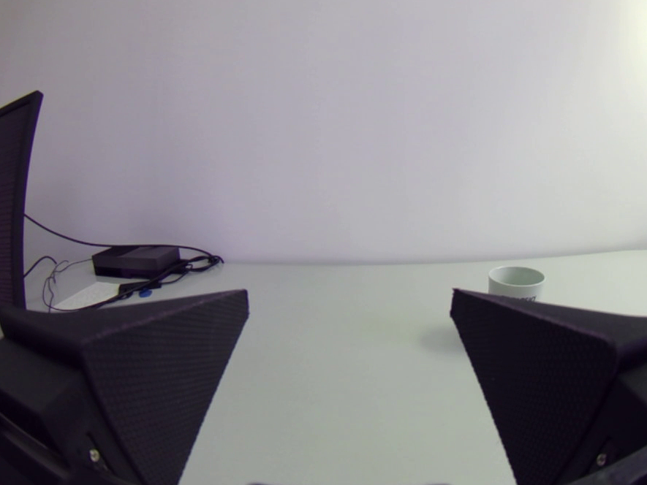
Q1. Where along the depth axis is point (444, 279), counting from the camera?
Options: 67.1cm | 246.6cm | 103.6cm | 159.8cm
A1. 67.1cm

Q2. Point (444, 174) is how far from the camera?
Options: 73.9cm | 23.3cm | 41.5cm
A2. 73.9cm

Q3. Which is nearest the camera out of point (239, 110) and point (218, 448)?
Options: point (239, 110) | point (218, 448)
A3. point (218, 448)

